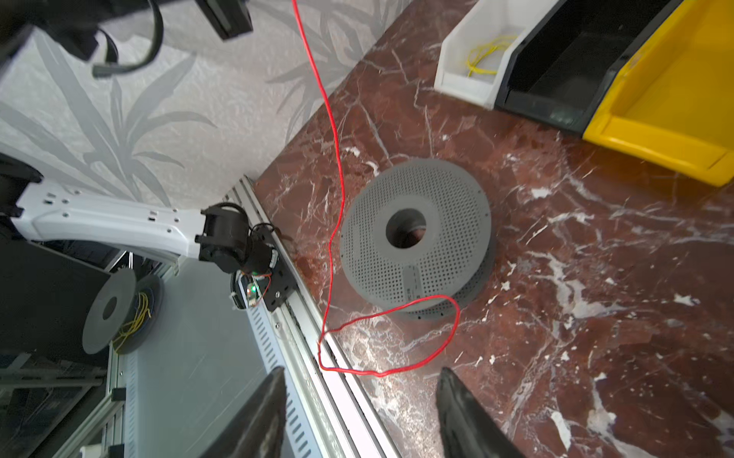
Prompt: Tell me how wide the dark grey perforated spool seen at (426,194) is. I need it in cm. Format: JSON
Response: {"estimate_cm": 19.5}

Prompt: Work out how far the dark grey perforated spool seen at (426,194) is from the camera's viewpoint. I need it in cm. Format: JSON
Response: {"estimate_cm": 33.9}

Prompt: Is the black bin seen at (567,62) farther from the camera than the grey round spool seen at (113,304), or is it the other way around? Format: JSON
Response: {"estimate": "grey round spool"}

